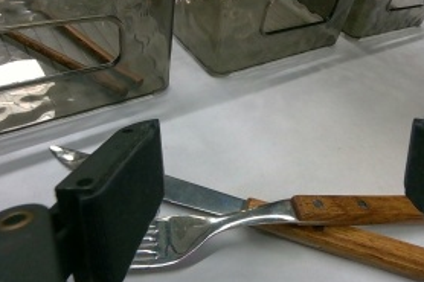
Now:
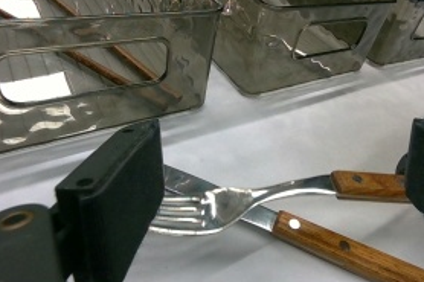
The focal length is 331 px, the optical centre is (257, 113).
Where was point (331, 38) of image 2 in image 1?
[305, 12]
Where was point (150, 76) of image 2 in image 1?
[107, 59]
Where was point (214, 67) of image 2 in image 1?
[179, 47]
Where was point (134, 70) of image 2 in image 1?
[91, 54]
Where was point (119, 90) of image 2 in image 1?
[72, 75]
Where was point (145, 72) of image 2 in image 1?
[102, 55]
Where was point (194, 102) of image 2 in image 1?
[157, 86]
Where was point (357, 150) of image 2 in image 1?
[333, 127]
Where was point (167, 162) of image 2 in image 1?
hidden
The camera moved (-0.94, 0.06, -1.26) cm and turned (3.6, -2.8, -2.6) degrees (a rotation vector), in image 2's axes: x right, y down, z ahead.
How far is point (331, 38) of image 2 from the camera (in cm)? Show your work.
Match in image 1: (305, 12)
Lens distortion: small
With the camera's turn undone = (305, 12) rotated by (-3.6, 2.8, 2.6) degrees = (325, 36)
Shift in x = 325 - 331 = -6 px, too small to triangulate
Estimated depth: about 37.4 cm
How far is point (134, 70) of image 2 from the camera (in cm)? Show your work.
Match in image 1: (91, 54)
Lens distortion: small
With the camera's turn undone = (91, 54) rotated by (-3.6, 2.8, 2.6) degrees = (115, 69)
Shift in x = 115 - 134 = -19 px
Pixels from centre = 115 - 257 = -142 px
Depth = (focal length * move right - pixels from centre * move ahead) / shift = (331 * (-0.94) - (-142) * (-1.26)) / (-19) = (-311.14 - 178.92) / (-19) = -490.06 / (-19) = 25.8 cm
